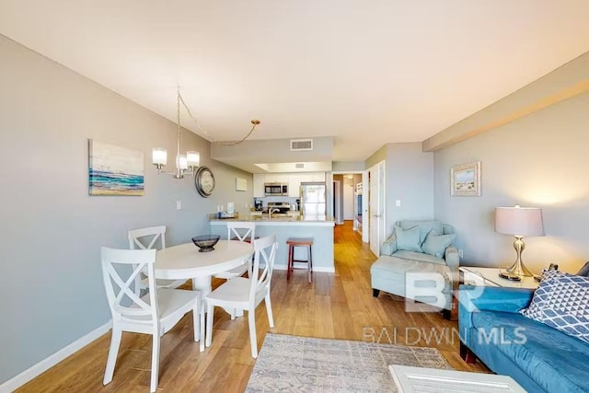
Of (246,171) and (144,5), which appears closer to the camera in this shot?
(144,5)

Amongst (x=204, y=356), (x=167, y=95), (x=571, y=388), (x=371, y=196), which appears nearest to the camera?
(x=571, y=388)

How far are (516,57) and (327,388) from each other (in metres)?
2.69

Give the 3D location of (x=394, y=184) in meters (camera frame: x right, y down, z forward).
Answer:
(1.83, -0.22, 4.07)

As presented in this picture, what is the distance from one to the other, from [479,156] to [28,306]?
4.68 metres

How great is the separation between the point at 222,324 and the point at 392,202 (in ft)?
11.0

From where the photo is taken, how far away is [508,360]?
136cm

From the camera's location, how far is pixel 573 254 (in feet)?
5.97

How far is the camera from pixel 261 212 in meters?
6.39

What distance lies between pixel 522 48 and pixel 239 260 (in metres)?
2.58

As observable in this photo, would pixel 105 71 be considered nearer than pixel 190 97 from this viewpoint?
Yes

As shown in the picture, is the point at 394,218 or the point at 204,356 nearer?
the point at 204,356

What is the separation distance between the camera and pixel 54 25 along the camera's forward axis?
1.36 meters

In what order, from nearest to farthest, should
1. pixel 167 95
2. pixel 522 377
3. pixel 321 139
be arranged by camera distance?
pixel 522 377
pixel 167 95
pixel 321 139

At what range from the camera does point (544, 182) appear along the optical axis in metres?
2.07

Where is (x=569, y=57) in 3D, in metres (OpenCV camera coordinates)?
(1.98, -1.00, 1.60)

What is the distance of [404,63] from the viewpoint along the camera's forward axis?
1.70 metres

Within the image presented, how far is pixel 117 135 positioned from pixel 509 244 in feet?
14.2

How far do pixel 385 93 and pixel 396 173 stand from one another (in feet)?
7.19

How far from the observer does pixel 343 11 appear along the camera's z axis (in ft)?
4.09

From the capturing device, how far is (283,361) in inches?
67.9

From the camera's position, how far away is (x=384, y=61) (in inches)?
66.2

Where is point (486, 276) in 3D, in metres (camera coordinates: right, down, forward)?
(1.79, 0.75, 2.07)
